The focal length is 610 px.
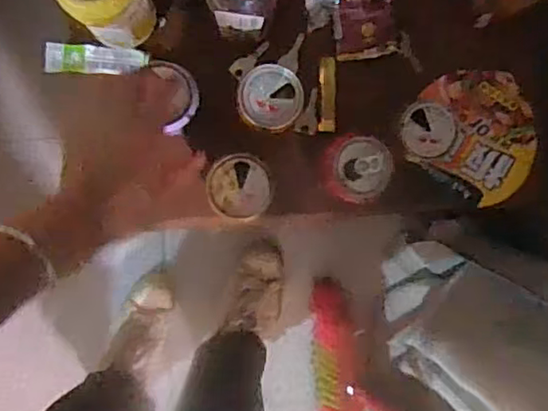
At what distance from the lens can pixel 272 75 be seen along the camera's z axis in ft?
1.805

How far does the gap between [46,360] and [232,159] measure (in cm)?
72.8

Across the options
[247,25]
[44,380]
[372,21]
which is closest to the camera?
[247,25]

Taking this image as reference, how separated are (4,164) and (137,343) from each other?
1.504 ft

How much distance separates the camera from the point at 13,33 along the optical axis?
3.880ft

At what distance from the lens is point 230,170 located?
556 millimetres

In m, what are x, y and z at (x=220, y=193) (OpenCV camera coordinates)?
(-0.047, -0.013, 0.556)

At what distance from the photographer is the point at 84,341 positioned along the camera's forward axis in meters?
1.448

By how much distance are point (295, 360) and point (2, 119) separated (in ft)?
2.411

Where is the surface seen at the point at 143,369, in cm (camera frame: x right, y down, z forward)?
(-22.3, 28.1, 112.1)

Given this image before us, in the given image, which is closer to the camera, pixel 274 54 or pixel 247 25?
pixel 247 25

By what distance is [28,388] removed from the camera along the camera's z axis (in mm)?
1071

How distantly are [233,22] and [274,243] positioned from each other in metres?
0.670

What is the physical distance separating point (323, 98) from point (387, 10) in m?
0.115

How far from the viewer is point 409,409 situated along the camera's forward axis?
1.117 m

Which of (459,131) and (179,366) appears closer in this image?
(459,131)

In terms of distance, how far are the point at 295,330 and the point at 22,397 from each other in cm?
47.3

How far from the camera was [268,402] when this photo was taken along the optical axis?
44.95 inches

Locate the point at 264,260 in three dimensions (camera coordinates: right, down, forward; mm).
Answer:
(-15, 101, 1162)

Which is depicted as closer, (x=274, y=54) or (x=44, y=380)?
(x=274, y=54)

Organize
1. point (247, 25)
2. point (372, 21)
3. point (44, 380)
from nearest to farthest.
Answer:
point (247, 25), point (372, 21), point (44, 380)

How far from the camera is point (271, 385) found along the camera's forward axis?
1.158 m

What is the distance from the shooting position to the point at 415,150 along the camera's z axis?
1.881 ft
